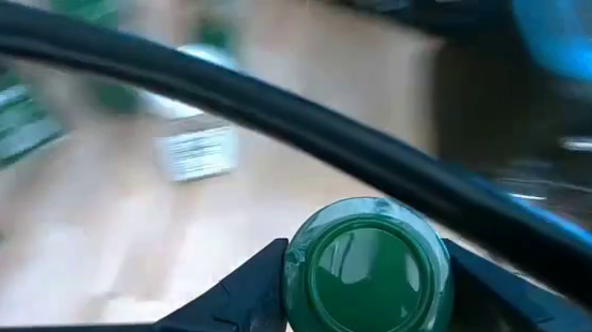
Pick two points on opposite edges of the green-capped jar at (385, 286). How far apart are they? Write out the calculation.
Physical size ≈ 4.0 cm
Edge pixels: (283, 286), (453, 286)
Size in pixels = 453 − 283 = 170 px
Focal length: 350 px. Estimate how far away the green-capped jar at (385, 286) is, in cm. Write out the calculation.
Distance from the camera = focal length × physical size / size in pixels = 350 × 4.0 / 170 = 8.2 cm
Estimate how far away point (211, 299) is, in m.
0.068
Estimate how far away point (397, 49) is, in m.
0.451
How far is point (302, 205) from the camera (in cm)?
32.2
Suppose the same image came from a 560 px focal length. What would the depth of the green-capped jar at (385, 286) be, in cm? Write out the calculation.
Distance from the camera = focal length × physical size / size in pixels = 560 × 4.0 / 170 = 13.2 cm
